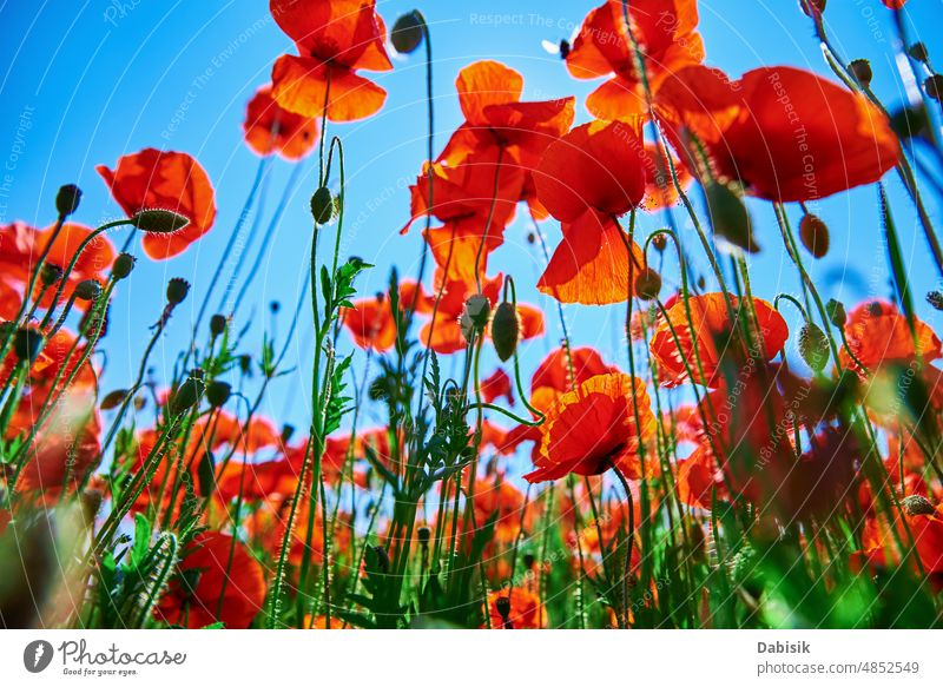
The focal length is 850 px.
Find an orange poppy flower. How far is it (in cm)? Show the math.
Pixel: (780, 130)
Opposite edges: (655, 101), (898, 158)
Apparent size = √((898 − 655)² + (158 − 101)²) = 250 px
Physical size ≈ 6.8 cm
Distance = focal length × physical size ÷ apparent size = 850 × 6.8 ÷ 250 = 23.1 cm
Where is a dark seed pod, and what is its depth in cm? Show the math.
Pixel: (730, 217)
Opposite edges: (711, 182), (751, 252)
Apparent size = √((751 − 711)² + (252 − 182)²) = 81 px
Physical size ≈ 2.1 cm
Distance = focal length × physical size ÷ apparent size = 850 × 2.1 ÷ 81 = 22.0 cm
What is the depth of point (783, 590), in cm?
22.1
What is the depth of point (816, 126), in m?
0.23
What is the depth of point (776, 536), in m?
0.23
